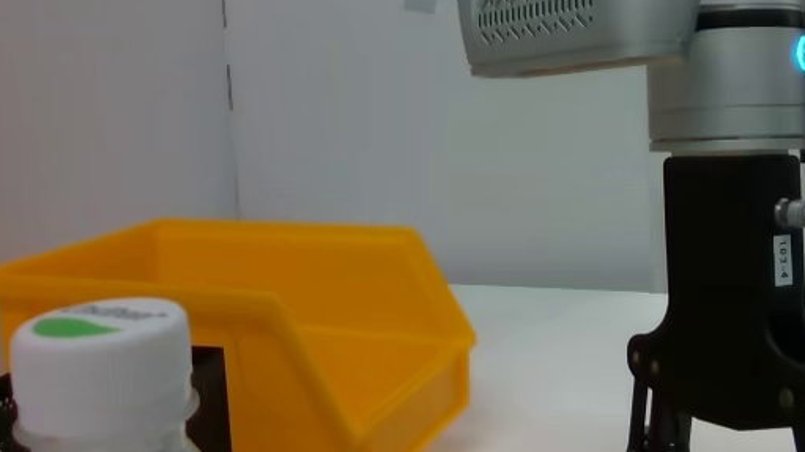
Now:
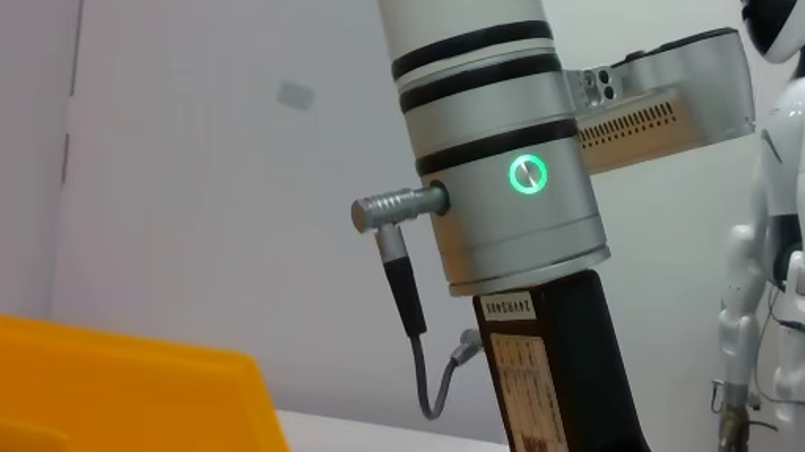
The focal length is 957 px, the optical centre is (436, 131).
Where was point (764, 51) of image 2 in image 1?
out of view
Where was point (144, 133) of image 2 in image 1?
[292, 55]
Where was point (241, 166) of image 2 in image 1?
[382, 73]
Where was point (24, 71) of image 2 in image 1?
[182, 15]
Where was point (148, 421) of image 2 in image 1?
[337, 290]
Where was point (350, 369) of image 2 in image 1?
[506, 242]
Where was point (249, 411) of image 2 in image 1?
[418, 273]
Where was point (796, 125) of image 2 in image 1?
out of view
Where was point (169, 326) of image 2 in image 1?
[341, 223]
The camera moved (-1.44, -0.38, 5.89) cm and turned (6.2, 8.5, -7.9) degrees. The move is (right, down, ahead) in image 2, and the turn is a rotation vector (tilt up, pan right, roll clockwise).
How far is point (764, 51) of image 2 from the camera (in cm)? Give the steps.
Match in image 1: out of view, so can't triangulate
Depth: about 197.9 cm
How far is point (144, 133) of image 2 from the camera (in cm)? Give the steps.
Match in image 1: (292, 55)
Lens distortion: small
With the camera's turn undone = (292, 55) rotated by (-6.2, -8.5, 7.9) degrees = (149, 128)
Disparity in x = 149 - 144 = 5 px, too small to triangulate
Depth: about 83.8 cm
